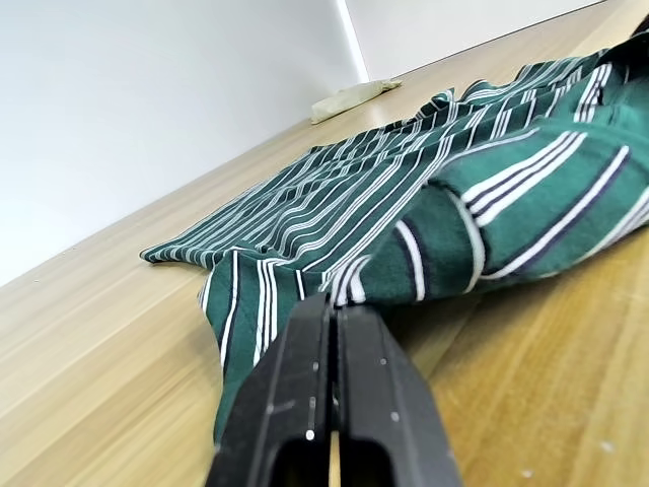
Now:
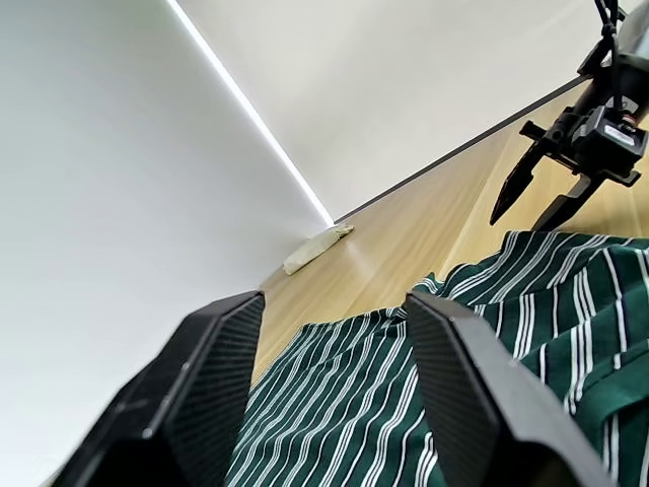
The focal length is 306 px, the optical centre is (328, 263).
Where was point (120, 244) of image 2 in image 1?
[136, 15]
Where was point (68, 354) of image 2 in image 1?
[76, 126]
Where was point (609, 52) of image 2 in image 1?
out of view
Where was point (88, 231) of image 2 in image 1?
out of view
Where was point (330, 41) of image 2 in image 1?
out of view
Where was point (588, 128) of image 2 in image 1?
out of view
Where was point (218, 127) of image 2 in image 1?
out of view
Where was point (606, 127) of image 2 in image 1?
out of view
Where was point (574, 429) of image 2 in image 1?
on the gripper
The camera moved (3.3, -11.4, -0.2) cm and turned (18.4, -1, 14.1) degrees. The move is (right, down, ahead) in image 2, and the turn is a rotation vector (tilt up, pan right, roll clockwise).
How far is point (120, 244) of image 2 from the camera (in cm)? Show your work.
Match in image 1: (136, 15)
Lens distortion: small
With the camera's turn undone = (136, 15) rotated by (-18.4, 1, -14.1) degrees = (137, 190)
Shift in y = 190 - 244 = -54 px
Pixels from centre = 190 - 263 = -73 px
Depth = (focal length × move down - pixels from centre × move ahead) / shift = (306 × (-11.4) - (-73) × (-0.2)) / (-54) = (-3488.4 - 14.6) / (-54) = -3503 / (-54) = 64.9 cm
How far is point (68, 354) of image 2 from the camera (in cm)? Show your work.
Match in image 1: (76, 126)
Lens distortion: small
With the camera's turn undone = (76, 126) rotated by (-18.4, 1, -14.1) degrees = (86, 291)
Shift in y = 291 - 354 = -63 px
Pixels from centre = 291 - 263 = 28 px
Depth = (focal length × move down - pixels from centre × move ahead) / shift = (306 × (-11.4) - 28 × (-0.2)) / (-63) = (-3488.4 - (-5.6)) / (-63) = -3482.8 / (-63) = 55.3 cm
